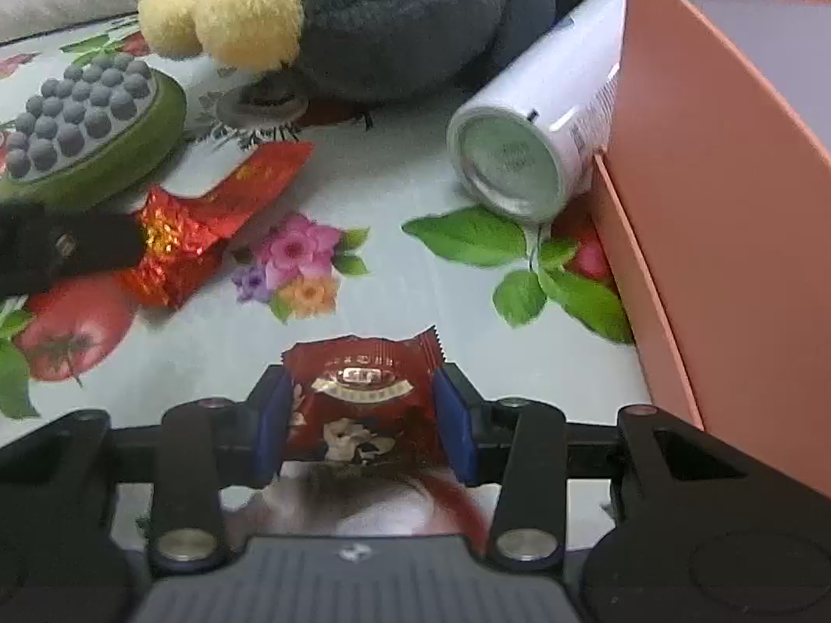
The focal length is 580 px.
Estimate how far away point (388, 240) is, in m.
0.252
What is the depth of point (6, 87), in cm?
39.8
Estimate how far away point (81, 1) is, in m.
0.456
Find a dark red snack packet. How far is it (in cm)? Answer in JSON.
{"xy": [364, 406], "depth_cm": 14.3}
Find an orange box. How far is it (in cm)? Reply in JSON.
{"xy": [772, 93], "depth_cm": 10.1}
